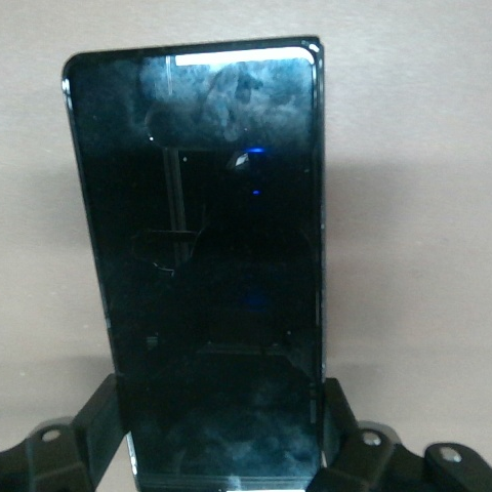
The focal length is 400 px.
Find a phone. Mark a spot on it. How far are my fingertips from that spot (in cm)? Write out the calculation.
Where the fingertips would meet: at (226, 392), depth ~ 16.4 cm
Phone: at (199, 138), depth ~ 10.5 cm
Forward = object depth - fingertip depth = 10.5 - 16.4 = -5.9 cm
Right of the fingertips ~ -0.3 cm
Down from the fingertips ~ -8.9 cm
Distance = sqrt(forward**2 + right**2 + down**2) = sqrt((-5.9)**2 + (-0.3)**2 + (-8.9)**2) = 10.7 cm
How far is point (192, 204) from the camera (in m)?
0.11
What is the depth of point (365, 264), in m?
0.15
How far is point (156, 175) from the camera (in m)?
0.11
